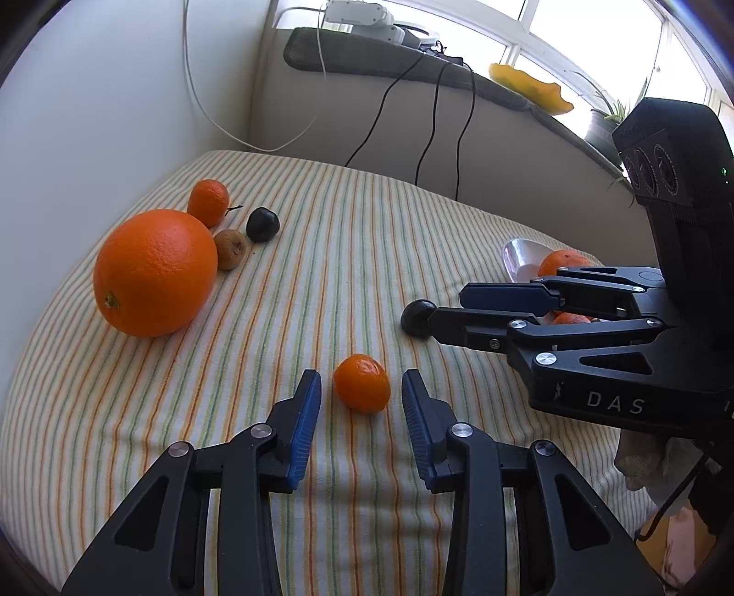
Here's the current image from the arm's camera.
I'd like to know the width of the small tangerine seen at <361, 383>.
=> Approx. 30 millimeters.
What is the Euclidean distance between the small tangerine seen at <361, 383> and the brown fruit seen at <232, 249>?
=> Approx. 116 millimeters.
